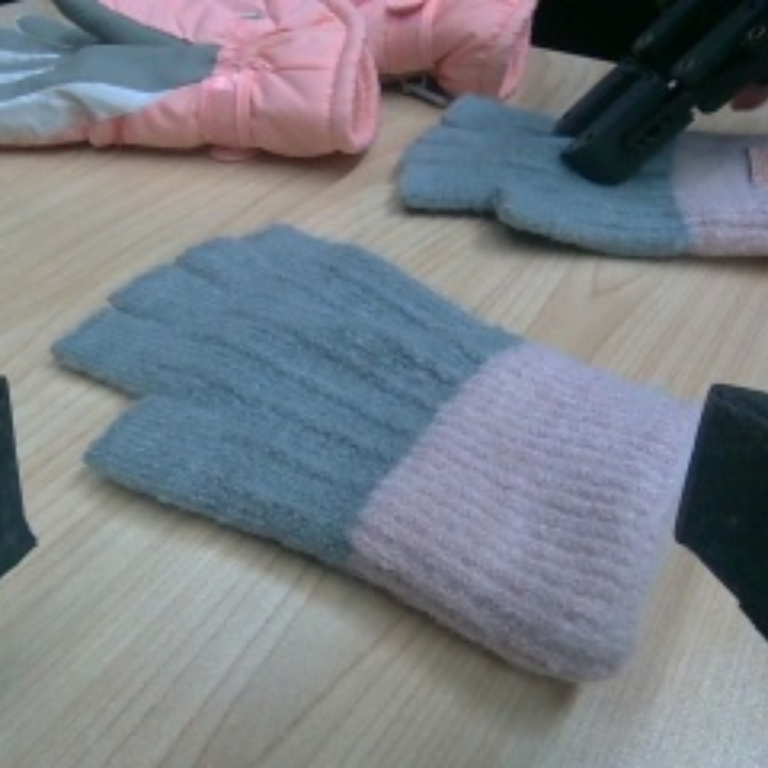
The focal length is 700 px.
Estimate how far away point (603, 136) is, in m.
0.25
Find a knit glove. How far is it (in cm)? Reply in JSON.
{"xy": [353, 424], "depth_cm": 16.3}
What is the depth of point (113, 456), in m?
0.16
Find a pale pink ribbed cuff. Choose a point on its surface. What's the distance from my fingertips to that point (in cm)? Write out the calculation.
Where the fingertips would meet: at (344, 430), depth ~ 11.4 cm
Pale pink ribbed cuff: at (513, 532), depth ~ 13.4 cm
Forward = object depth - fingertip depth = 13.4 - 11.4 = 2.0 cm
Right of the fingertips ~ 3.5 cm
Down from the fingertips ~ 2.1 cm
Total distance = sqrt(forward**2 + right**2 + down**2) = sqrt(2.0**2 + 3.5**2 + 2.1**2) = 4.5 cm
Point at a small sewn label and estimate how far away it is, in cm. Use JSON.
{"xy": [766, 161], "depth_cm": 25.3}
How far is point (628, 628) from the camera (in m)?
0.12
